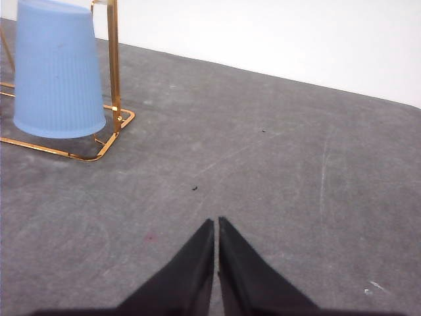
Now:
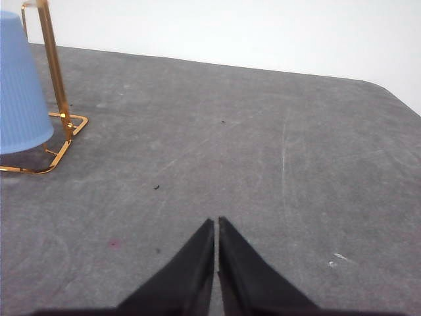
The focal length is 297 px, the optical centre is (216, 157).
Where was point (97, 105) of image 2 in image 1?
[144, 102]
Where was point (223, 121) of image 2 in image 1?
[263, 131]
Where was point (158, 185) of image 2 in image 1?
[196, 187]
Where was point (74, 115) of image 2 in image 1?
[123, 109]
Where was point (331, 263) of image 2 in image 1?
[366, 291]
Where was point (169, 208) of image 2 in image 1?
[205, 210]
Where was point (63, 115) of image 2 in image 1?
[115, 108]
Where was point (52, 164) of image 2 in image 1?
[99, 154]
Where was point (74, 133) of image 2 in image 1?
[121, 127]
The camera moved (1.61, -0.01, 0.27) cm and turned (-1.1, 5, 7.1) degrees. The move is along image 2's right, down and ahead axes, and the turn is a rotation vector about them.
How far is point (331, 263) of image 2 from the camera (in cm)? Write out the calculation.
Same point in image 1: (366, 291)
Lens distortion: small
Corrected for the turn = (366, 291) rotated by (1.1, -5, -7.1) degrees = (348, 262)
Parallax in x = 348 - 331 = 17 px
Pixels from centre = 348 - 216 = 132 px
Depth = (focal length × move right - pixels from centre × move ahead) / parallax = (297 × 1.61 - 132 × 0.27) / 17 = (478.17 - 35.64) / 17 = 442.53 / 17 = 26.0 cm
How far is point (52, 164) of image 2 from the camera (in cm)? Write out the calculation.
Same point in image 1: (99, 154)
Lens distortion: small
Corrected for the turn = (99, 154) rotated by (1.1, -5, -7.1) degrees = (68, 165)
Parallax in x = 68 - 52 = 16 px
Pixels from centre = 68 - 216 = -148 px
Depth = (focal length × move right - pixels from centre × move ahead) / parallax = (297 × 1.61 - (-148) × 0.27) / 16 = (478.17 - (-39.96)) / 16 = 518.13 / 16 = 32.4 cm
